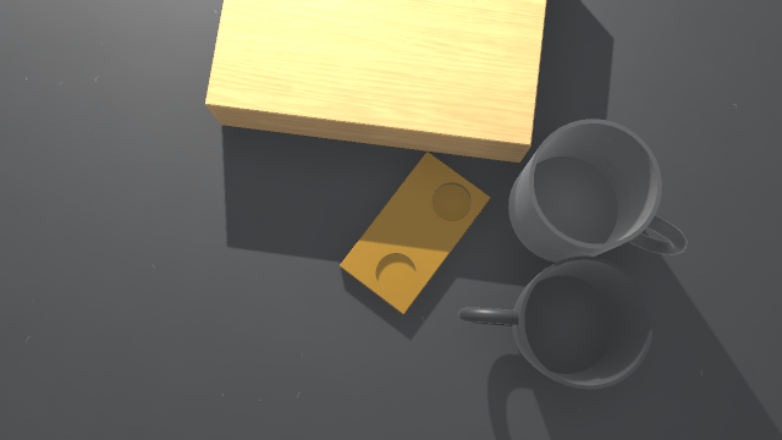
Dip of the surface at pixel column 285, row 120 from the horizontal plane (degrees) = 89
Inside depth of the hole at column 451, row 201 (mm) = 7
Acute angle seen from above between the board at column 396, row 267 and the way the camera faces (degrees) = 41
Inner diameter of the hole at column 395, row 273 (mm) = 30
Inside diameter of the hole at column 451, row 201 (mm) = 30
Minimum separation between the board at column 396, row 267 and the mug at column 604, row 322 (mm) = 38
